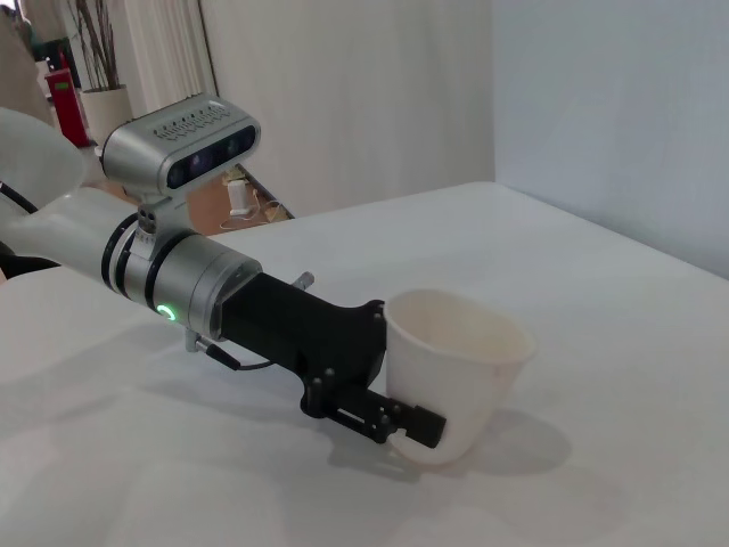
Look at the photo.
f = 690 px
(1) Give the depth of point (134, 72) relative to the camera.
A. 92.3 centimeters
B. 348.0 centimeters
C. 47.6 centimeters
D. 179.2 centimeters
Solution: B.
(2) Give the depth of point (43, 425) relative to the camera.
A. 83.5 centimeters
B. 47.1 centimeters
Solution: B.
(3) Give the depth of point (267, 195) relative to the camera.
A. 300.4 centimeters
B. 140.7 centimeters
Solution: A.
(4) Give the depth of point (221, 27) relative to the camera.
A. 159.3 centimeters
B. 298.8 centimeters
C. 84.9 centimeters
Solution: B.
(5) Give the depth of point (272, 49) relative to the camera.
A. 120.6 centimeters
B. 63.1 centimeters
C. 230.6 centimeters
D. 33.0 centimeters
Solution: C.
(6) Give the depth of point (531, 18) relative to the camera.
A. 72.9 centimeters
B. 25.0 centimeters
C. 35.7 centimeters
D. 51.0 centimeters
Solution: A.
